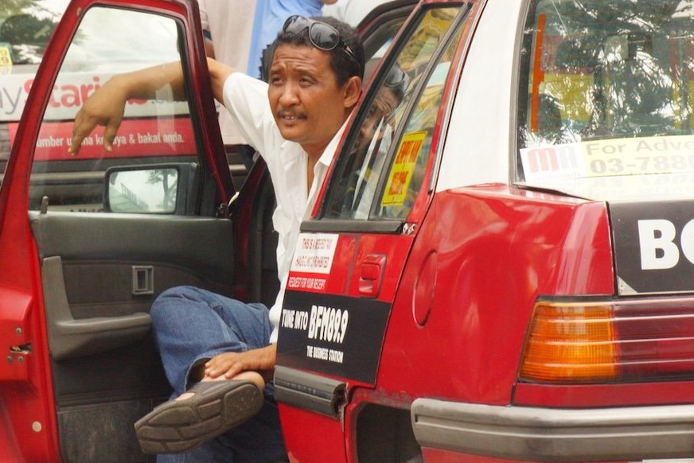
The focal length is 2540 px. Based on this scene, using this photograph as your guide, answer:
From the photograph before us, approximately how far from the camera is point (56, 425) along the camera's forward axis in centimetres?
690

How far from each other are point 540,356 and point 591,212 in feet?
0.89

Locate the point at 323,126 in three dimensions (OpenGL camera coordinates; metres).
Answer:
(-0.06, 0.29, -6.95)

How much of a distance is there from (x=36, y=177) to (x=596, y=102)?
7.36 feet

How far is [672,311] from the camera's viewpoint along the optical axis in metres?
4.45

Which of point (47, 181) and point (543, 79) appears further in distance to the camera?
point (47, 181)

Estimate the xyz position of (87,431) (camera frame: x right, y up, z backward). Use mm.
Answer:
(-717, -552, -7001)

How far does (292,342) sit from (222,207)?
193cm

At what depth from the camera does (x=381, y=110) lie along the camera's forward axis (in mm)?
6091

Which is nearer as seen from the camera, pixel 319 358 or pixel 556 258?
pixel 556 258

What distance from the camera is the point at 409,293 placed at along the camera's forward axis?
504 centimetres

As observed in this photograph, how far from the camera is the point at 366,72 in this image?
27.0 ft

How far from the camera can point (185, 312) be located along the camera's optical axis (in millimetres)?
6895

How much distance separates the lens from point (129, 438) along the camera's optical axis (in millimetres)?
7175

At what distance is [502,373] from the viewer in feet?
14.9

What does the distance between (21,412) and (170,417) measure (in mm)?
866

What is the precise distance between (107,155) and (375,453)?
210 centimetres

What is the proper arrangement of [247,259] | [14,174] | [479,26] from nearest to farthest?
[479,26], [14,174], [247,259]

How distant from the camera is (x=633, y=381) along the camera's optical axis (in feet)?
14.6

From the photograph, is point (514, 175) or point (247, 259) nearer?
point (514, 175)

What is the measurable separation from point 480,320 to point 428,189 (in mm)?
575

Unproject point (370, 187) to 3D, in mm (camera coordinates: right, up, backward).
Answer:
(54, 102, -5849)

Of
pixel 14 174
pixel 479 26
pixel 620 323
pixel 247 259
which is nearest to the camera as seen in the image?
pixel 620 323
